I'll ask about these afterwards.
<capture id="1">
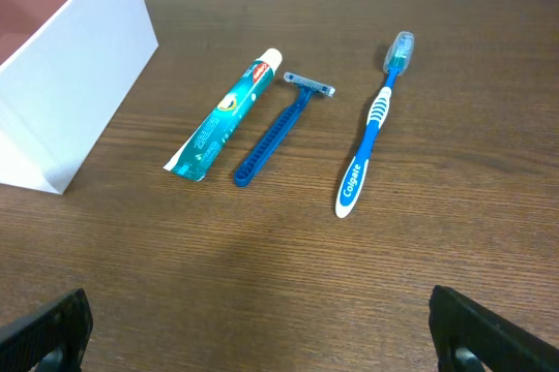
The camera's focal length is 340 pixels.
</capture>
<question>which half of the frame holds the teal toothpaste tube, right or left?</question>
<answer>left</answer>
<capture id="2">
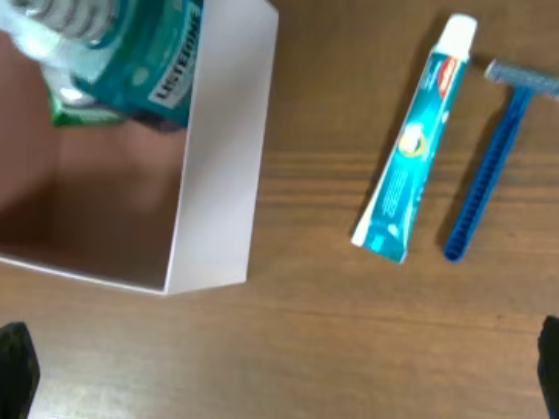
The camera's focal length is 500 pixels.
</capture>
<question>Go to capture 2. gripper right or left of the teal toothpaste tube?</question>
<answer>left</answer>
